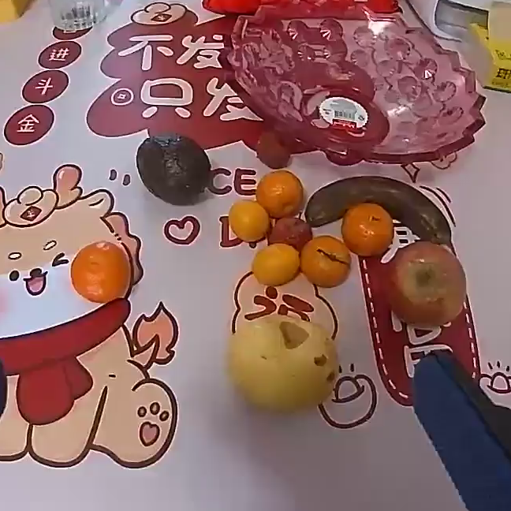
If the robot finishes with the yellow pear and moves on to the dark avocado, is its sideways motion in the image to the right or left?
left
If the yellow pear were spun around to face directly away from the red apple, which side of the picture would it be facing, right or left?
left
If you read the photo like a line of Hebrew text, does the red apple come after or before the middle?
before
To approach the dark avocado from the side away from the small red fruit near (289, 231), do I come in from the right or left, in the camera view?
left
From the viewpoint of someone facing the lens, which side is the darkened banana on when compared to the small red fruit near (289, 231), left or right?
left
With a dark bar growing down from the image's top, would the darkened banana stay uncovered longer than the yellow pear?
no
